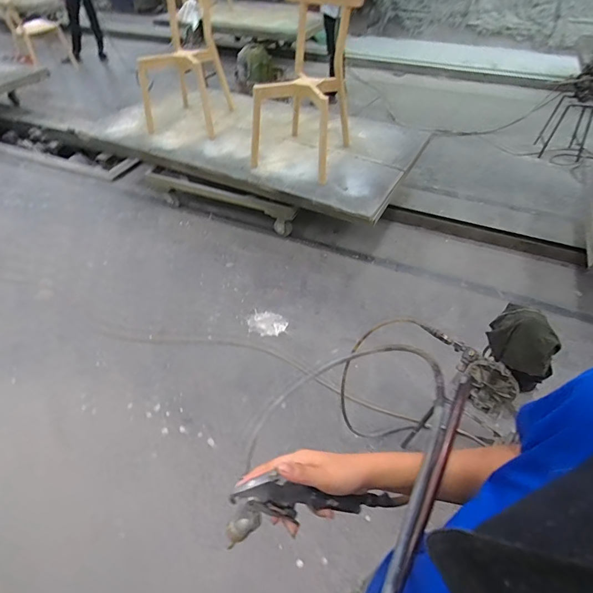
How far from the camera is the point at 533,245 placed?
2.405 meters

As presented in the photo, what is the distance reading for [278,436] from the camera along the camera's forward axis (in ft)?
5.079

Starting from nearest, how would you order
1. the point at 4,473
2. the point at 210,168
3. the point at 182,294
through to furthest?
the point at 4,473 → the point at 182,294 → the point at 210,168

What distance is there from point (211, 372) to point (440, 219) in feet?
5.606

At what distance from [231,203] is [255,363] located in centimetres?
109.4

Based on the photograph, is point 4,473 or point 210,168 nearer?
point 4,473

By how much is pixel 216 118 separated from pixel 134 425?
200.1 cm

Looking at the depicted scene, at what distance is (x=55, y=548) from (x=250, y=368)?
2.977ft

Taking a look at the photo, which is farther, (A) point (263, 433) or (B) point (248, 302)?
(B) point (248, 302)

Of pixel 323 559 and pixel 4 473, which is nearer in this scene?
pixel 323 559

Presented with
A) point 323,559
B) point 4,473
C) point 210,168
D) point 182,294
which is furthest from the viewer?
point 210,168

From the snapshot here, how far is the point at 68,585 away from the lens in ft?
4.096

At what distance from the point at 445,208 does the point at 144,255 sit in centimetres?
199.5

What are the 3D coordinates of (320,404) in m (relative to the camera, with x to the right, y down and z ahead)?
(0.099, 0.451, 1.648)

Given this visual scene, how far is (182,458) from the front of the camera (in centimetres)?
148.6

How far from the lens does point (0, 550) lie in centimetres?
127.6

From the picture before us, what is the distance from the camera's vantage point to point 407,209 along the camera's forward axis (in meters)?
2.549

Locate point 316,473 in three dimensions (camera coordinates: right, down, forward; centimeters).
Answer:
(2.2, 19.7, 43.9)

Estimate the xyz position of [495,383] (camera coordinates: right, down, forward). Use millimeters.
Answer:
(559, 244, 1109)

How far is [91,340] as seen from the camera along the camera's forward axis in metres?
1.841

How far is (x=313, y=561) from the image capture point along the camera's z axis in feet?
4.151

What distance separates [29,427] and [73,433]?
192 millimetres

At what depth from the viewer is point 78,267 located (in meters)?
2.187
